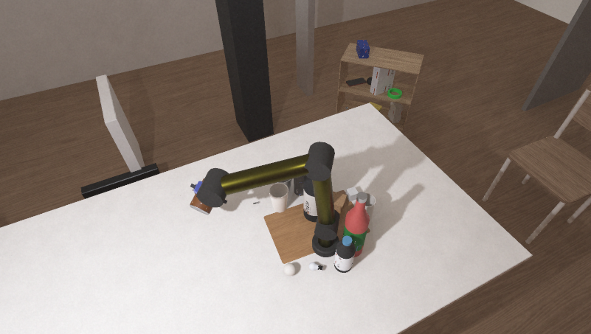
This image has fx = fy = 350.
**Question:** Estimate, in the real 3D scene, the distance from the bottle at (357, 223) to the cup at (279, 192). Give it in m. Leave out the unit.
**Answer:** 0.38

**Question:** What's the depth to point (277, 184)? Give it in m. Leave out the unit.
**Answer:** 1.35

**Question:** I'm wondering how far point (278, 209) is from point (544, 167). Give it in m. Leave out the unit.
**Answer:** 1.75

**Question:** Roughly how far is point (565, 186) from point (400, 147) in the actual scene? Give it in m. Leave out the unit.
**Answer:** 1.16

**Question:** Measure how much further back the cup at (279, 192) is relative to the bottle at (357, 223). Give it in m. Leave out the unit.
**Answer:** 0.27

